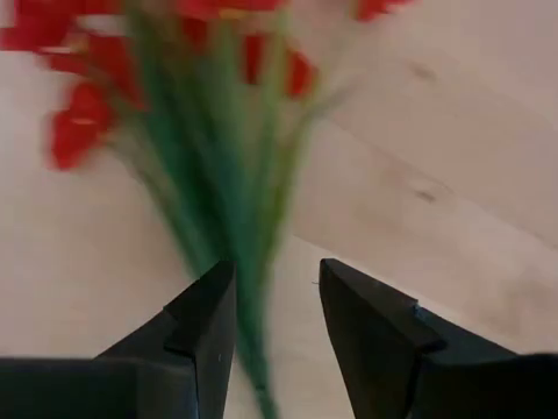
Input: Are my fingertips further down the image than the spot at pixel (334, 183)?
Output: Yes.
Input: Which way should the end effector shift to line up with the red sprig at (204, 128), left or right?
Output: Left.
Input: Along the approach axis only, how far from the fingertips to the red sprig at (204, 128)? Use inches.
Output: 2.2 in.
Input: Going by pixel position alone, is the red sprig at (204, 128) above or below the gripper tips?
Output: Above.
